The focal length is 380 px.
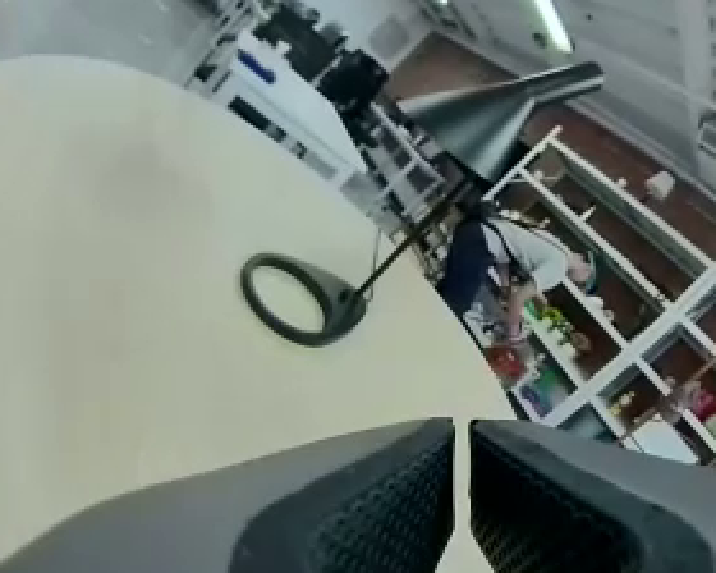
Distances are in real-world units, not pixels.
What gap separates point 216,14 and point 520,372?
6053mm

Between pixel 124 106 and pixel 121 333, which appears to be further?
pixel 124 106

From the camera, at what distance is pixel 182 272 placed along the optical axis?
0.40 meters

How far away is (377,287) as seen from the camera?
73.8 centimetres

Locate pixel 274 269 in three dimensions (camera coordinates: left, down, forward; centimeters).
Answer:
(10.9, -2.1, 51.8)

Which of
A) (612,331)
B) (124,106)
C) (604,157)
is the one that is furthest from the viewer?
(604,157)

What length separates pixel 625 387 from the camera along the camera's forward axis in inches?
90.52

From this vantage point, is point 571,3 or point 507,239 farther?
point 571,3

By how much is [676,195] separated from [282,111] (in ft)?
11.43

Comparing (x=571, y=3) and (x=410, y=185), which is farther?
(x=410, y=185)

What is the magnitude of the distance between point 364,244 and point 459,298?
1161 mm

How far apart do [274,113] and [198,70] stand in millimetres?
1074

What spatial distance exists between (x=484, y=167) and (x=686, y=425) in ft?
8.87

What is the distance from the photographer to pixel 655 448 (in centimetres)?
191.2

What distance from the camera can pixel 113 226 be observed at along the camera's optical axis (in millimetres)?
363

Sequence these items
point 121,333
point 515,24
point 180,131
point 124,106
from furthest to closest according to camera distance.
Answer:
point 515,24 → point 180,131 → point 124,106 → point 121,333

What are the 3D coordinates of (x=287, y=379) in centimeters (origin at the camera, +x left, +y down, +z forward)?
(7.2, 9.4, 39.9)

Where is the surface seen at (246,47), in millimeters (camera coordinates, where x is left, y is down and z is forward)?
(469, -899, 1347)

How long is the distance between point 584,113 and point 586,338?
2637 millimetres

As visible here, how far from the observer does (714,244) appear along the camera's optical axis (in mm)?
2355

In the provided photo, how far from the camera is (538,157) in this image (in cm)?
333.3

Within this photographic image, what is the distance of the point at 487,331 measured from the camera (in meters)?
3.15

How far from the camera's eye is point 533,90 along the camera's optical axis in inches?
15.30
